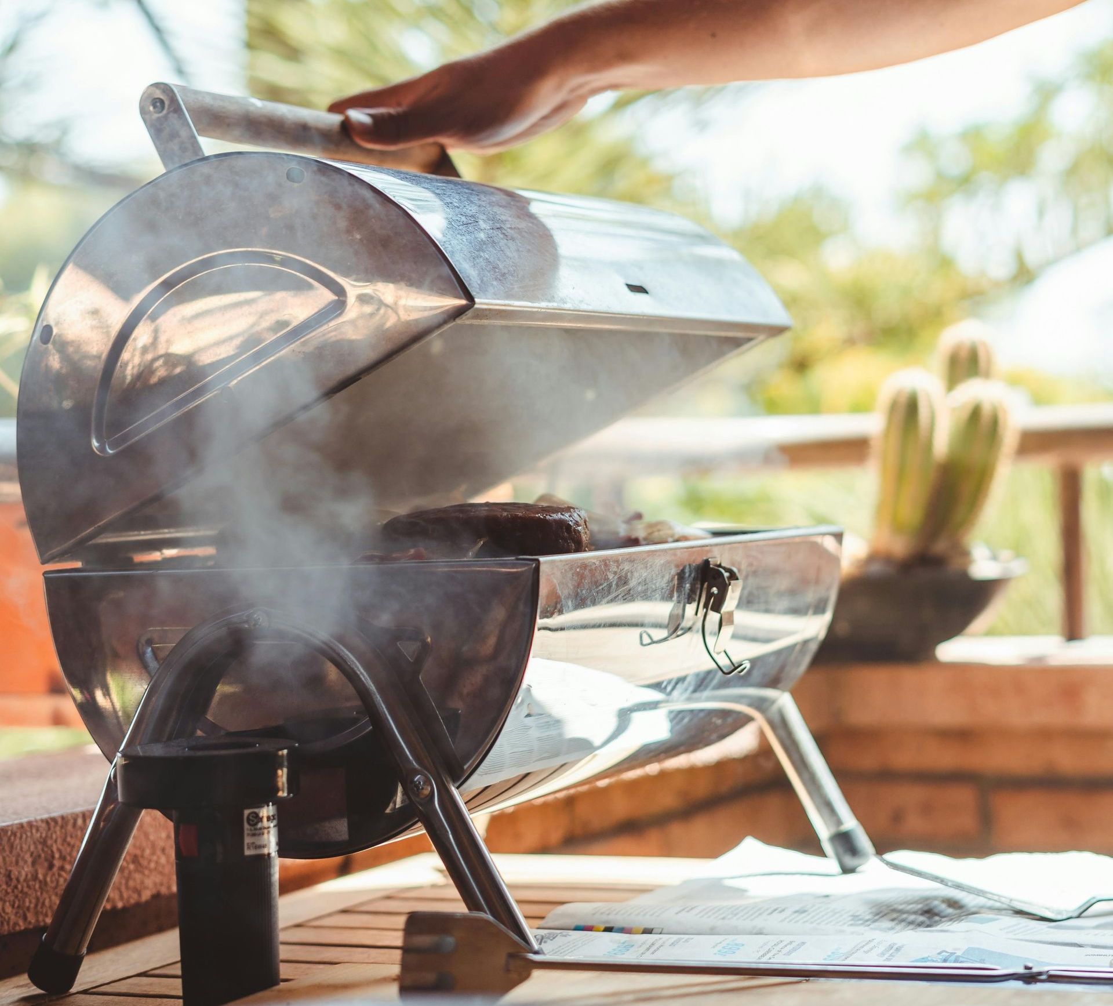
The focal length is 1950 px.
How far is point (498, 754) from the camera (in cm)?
92.9
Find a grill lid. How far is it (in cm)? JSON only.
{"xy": [346, 347], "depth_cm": 93.3}
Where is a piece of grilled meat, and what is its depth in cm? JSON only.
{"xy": [491, 530], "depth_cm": 99.7}
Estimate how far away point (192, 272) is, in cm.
97.8
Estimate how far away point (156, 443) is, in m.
0.969
